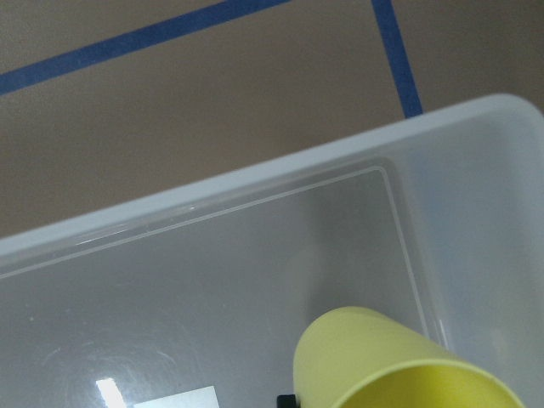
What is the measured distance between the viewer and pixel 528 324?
15.9 cm

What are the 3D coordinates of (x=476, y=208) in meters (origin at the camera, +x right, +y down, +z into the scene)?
(0.081, 0.001, 0.156)

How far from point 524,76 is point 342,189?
11.3 centimetres

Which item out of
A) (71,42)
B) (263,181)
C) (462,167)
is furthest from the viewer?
(71,42)

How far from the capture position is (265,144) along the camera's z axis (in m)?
0.207

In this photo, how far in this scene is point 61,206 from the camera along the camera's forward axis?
8.17 inches

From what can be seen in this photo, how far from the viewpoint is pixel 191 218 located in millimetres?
208

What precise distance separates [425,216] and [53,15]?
0.218 metres

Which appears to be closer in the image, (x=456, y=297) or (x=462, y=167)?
(x=462, y=167)

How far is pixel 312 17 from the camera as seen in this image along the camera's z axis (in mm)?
202

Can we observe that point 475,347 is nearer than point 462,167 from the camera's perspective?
No

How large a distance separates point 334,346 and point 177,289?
0.309 feet

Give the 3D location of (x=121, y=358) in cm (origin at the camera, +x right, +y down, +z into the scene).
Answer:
(-8.1, 8.2, 21.4)

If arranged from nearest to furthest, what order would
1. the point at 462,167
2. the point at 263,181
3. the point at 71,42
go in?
1. the point at 263,181
2. the point at 462,167
3. the point at 71,42

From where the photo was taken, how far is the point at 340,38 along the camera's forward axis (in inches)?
8.02

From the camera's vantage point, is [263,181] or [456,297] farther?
[456,297]

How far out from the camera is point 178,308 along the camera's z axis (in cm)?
21.2

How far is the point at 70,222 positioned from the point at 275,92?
129 millimetres

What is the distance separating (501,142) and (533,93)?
119 millimetres

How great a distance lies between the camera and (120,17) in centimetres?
20.0

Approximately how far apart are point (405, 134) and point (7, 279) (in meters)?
0.211

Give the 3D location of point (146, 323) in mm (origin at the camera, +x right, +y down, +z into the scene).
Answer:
(-68, 63, 212)

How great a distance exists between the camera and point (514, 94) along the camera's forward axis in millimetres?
209
